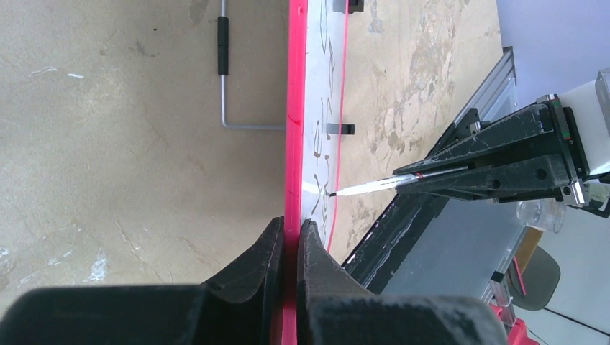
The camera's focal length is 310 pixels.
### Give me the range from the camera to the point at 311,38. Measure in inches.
4.8 inches

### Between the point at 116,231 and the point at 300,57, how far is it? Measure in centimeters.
24.7 centimeters

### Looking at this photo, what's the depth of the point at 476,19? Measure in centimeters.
58.4 centimeters

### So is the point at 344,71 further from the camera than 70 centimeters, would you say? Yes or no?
No

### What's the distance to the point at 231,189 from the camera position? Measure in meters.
0.329 meters

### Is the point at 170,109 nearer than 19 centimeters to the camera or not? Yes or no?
No

